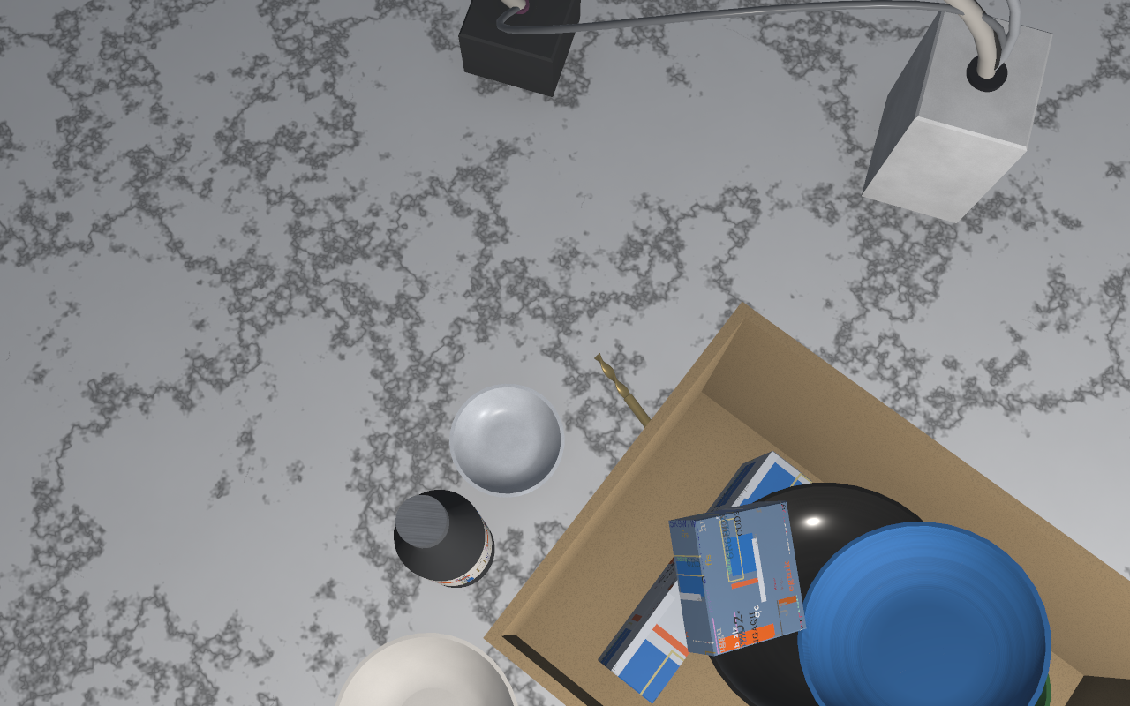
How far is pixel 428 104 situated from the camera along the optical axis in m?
0.956

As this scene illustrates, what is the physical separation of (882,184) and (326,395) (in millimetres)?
494

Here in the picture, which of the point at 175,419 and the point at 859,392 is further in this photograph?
the point at 175,419

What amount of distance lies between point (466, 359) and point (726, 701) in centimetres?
34.0

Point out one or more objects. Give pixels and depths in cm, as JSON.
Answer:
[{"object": "bottle", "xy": [443, 538], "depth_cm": 65.4}, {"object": "bowl", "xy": [923, 623], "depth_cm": 68.1}]

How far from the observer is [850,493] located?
0.749 metres

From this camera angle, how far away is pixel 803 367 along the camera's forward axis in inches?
26.92

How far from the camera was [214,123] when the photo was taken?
37.43 inches

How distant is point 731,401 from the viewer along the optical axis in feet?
2.808

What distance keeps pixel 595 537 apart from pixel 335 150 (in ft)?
1.323

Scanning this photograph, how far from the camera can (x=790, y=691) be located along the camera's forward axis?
2.343ft

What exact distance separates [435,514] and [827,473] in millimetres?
348

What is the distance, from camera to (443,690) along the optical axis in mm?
829

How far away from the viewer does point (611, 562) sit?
0.854 m

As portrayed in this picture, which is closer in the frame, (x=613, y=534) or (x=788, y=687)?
(x=788, y=687)

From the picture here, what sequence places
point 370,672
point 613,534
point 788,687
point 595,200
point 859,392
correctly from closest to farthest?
point 859,392
point 788,687
point 370,672
point 613,534
point 595,200

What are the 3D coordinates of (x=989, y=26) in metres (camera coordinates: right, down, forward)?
(0.292, -0.225, 0.745)

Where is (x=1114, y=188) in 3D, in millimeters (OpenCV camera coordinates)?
(477, -143, 939)
